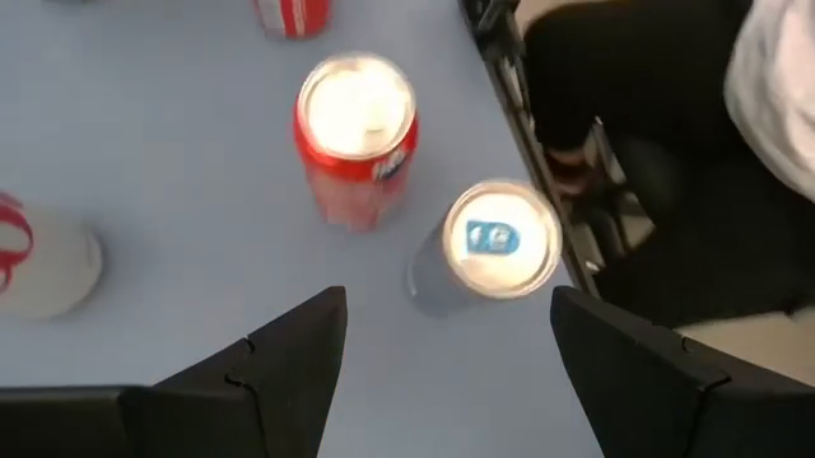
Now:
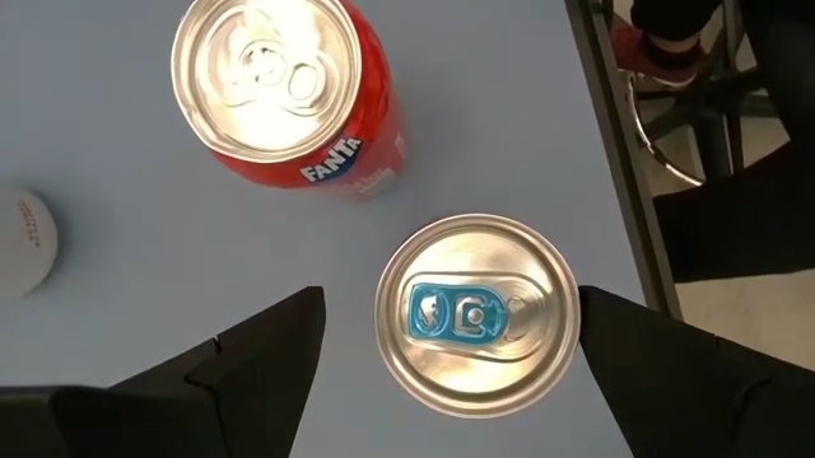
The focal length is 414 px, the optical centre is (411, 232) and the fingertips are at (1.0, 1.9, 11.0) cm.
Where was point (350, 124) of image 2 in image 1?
[403, 142]
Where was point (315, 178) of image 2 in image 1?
[376, 175]
